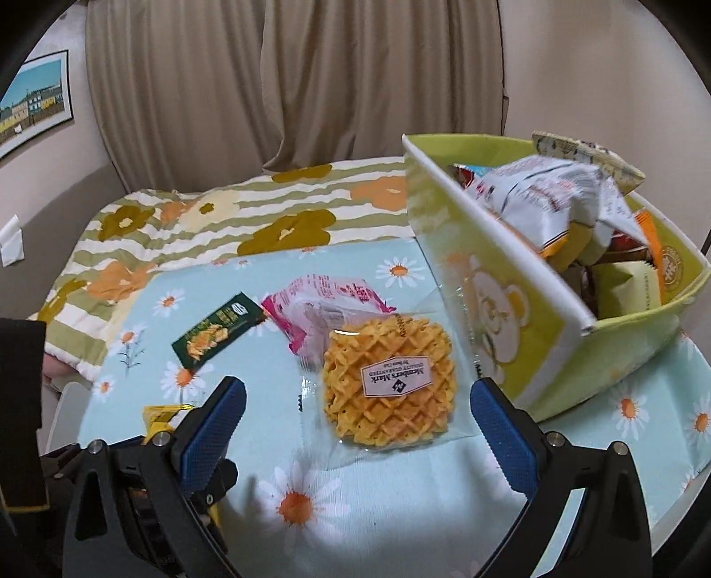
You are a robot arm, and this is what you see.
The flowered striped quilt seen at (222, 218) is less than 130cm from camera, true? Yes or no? yes
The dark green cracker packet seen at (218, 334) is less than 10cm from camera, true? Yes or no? no
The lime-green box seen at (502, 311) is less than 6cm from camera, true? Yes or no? no
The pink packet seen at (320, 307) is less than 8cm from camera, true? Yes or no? no
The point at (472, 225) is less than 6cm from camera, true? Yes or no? no
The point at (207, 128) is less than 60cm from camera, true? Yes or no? no
